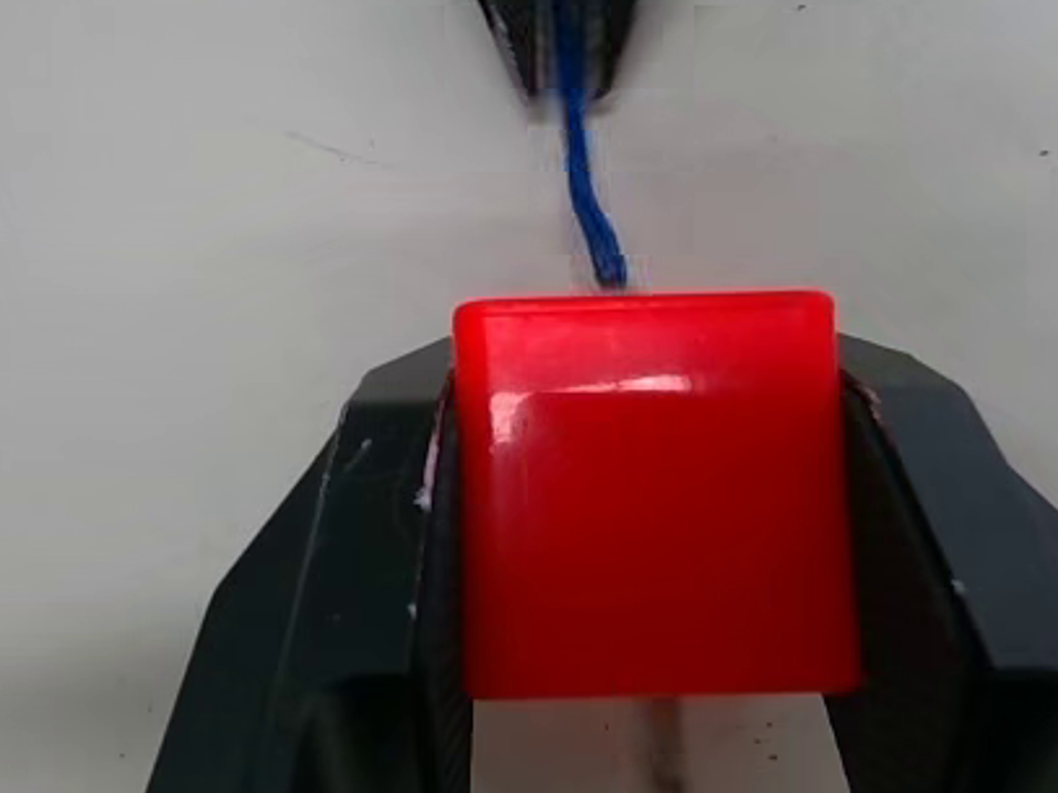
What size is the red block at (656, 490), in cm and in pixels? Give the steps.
True span ≈ 2.9 cm
Edges: (651, 298), (662, 693)
Apparent span = sqrt((662 - 651)^2 + (693 - 298)^2) = 395 px
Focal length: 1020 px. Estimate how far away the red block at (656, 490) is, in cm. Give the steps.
Depth = focal length * true span / apparent span = 1020 * 2.9 / 395 = 7.5 cm
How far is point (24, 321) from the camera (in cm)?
10.4
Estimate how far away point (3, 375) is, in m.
0.102
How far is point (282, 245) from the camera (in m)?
0.106
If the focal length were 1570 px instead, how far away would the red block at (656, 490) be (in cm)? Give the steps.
Depth = focal length * true span / apparent span = 1570 * 2.9 / 395 = 11.5 cm
